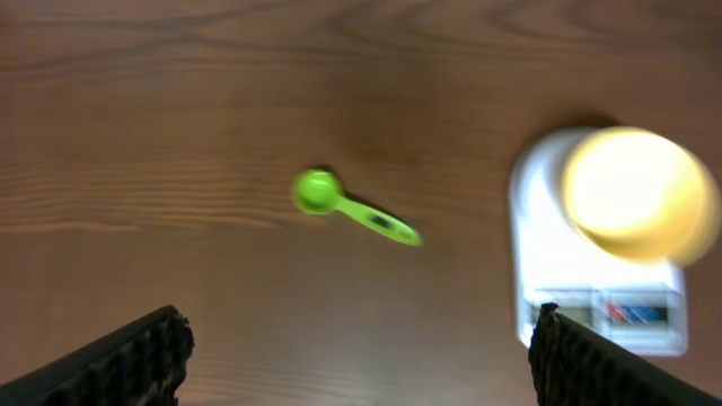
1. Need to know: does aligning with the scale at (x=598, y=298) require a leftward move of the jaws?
no
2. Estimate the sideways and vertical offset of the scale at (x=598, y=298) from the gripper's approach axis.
The gripper should go 232 mm right and 171 mm down.
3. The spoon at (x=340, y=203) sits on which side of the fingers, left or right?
Left for the spoon at (x=340, y=203).
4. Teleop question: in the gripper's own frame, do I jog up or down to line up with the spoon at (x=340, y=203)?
For pointing at the spoon at (x=340, y=203), the required vertical shift in gripper coordinates is down.
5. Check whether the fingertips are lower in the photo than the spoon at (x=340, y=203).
Yes.
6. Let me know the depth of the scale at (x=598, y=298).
Its depth is about 359 mm.
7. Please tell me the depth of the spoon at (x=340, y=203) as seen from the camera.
Maybe 402 mm.
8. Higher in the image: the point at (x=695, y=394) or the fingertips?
In the image, the fingertips appear higher than the point at (x=695, y=394).
